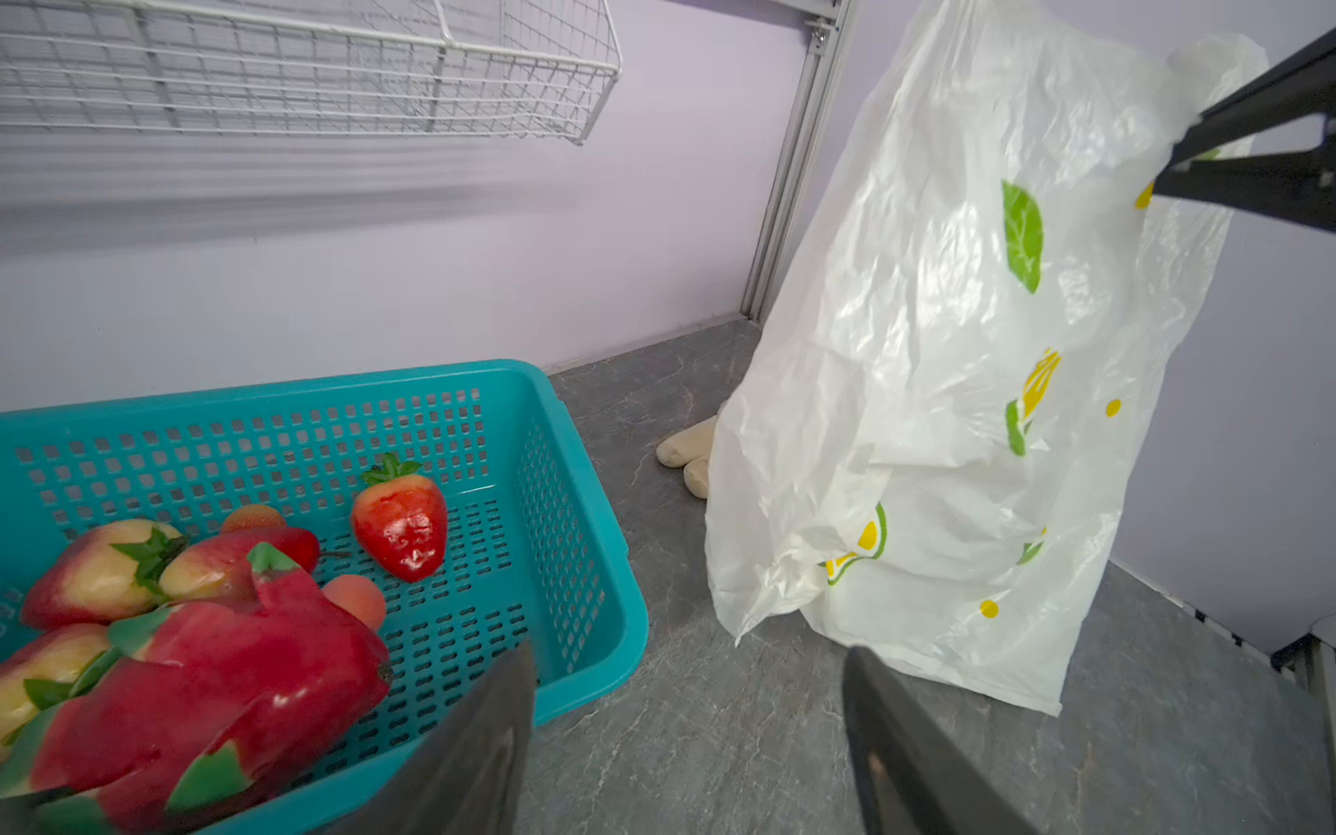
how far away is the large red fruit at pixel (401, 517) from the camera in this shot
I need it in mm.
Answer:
333 mm
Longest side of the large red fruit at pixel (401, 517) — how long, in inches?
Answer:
3.3 in
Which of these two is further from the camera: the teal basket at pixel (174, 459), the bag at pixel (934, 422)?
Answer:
the teal basket
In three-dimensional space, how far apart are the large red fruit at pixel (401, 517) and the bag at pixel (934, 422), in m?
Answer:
0.343 m
